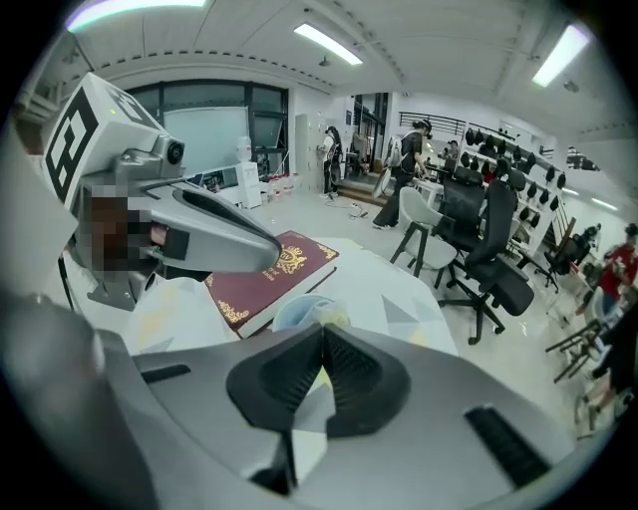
At which pixel can you see a maroon book, and how far away, in m?
<283, 279>, 0.23 meters
What is the distance between the camera and point <298, 201> (m)? Tell me briefly.
Looking through the camera, point <298, 201> is about 3.00 meters away.
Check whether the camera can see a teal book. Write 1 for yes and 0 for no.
0
